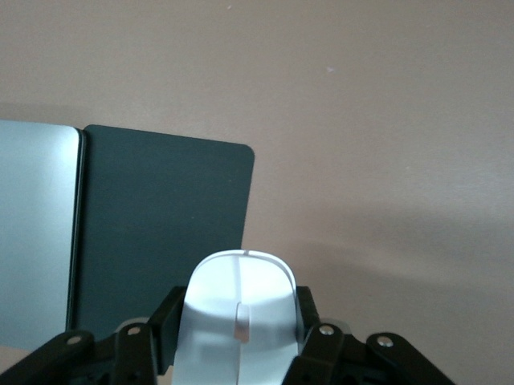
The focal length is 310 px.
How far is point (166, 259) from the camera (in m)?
0.276
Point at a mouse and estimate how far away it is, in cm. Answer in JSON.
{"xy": [240, 309], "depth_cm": 13.0}
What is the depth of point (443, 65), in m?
0.244
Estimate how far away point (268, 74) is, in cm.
26.1
